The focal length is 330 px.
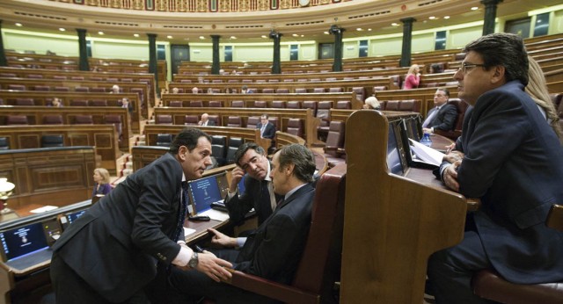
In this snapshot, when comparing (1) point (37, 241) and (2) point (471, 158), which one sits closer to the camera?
(2) point (471, 158)

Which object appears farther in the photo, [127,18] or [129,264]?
[127,18]

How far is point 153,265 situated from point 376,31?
1072cm

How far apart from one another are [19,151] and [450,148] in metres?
4.31

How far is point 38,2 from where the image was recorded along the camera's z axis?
833 cm

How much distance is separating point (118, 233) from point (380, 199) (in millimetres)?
823

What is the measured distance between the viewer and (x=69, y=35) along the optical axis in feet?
38.1

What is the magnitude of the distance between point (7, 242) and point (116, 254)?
1.84 ft

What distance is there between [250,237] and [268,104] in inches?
190

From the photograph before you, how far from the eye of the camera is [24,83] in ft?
21.5

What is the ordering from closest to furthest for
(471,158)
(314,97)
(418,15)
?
1. (471,158)
2. (314,97)
3. (418,15)

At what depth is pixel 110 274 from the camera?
1.05 meters

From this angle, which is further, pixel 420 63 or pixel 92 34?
pixel 92 34

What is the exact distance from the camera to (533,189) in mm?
760

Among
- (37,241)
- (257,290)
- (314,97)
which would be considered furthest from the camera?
(314,97)

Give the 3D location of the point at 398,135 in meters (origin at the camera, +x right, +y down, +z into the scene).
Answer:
(0.41, -0.06, 1.17)

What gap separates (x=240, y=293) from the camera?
3.71 ft

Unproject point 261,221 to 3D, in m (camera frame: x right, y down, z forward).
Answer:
(-0.10, 0.35, 1.67)

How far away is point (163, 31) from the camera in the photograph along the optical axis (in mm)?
9703

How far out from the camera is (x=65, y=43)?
11.8 metres

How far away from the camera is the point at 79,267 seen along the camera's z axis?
1.03 metres

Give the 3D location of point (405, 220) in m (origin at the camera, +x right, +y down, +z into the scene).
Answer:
(0.30, 0.17, 0.79)

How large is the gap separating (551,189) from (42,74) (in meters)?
9.22
